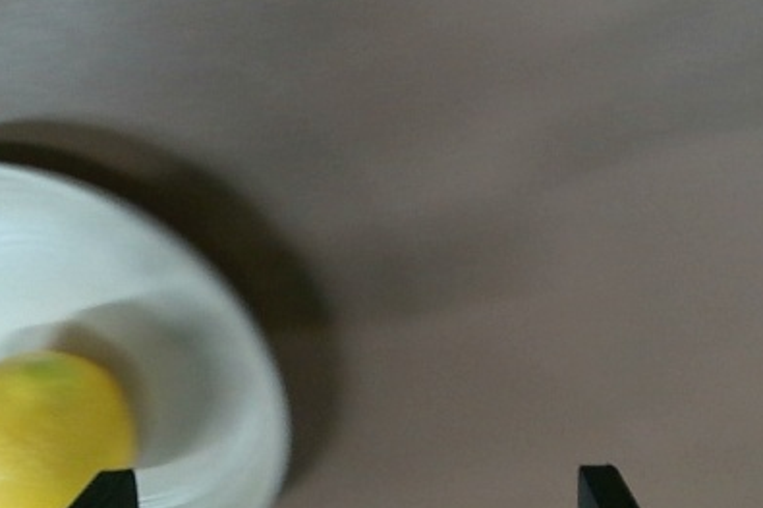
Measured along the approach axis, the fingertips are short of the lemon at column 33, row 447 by 8cm.
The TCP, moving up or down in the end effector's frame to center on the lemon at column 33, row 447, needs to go 3cm down.
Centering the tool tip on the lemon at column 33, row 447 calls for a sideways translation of 11cm to the left.
